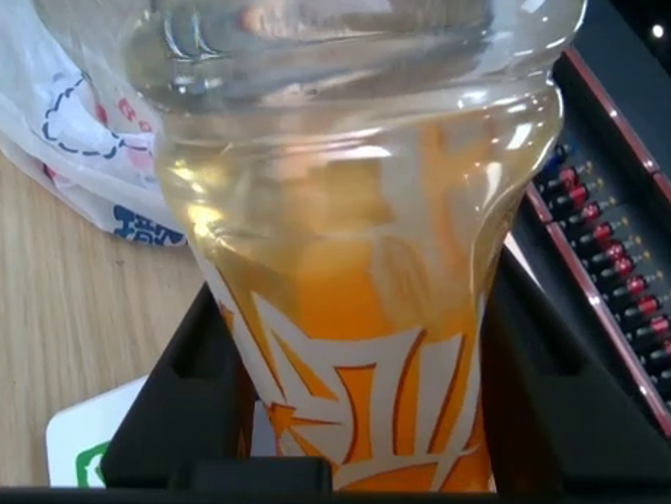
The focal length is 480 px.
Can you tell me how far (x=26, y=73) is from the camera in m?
0.209

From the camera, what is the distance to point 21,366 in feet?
0.561

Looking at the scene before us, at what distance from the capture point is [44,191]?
0.218m

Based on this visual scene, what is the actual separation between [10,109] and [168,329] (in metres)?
0.123

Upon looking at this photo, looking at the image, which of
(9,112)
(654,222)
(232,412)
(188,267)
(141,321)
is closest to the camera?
(232,412)

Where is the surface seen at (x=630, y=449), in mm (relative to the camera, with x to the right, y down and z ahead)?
(41, 27, 66)

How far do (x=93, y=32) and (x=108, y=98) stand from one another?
0.058 meters

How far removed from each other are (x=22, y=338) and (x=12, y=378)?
16mm

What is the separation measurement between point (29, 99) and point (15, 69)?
0.56 inches

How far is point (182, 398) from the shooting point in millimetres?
73

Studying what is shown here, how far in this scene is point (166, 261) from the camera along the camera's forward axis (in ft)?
0.898

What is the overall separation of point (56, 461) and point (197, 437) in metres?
0.121

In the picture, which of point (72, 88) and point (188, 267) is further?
point (188, 267)

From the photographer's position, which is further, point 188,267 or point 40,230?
point 188,267

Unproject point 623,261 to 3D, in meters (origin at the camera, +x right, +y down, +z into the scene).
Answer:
(1.162, 0.038, 1.918)

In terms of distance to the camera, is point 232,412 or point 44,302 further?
point 44,302

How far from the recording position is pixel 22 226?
0.654 ft

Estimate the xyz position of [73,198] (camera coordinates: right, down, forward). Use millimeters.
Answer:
(-124, -25, 221)

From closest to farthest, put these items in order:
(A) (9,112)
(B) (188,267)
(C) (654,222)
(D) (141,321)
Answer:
(A) (9,112), (D) (141,321), (B) (188,267), (C) (654,222)

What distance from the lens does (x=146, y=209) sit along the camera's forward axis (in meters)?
0.234

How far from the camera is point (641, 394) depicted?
1.763 meters

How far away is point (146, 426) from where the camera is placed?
68 millimetres

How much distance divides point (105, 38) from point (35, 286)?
0.219 m
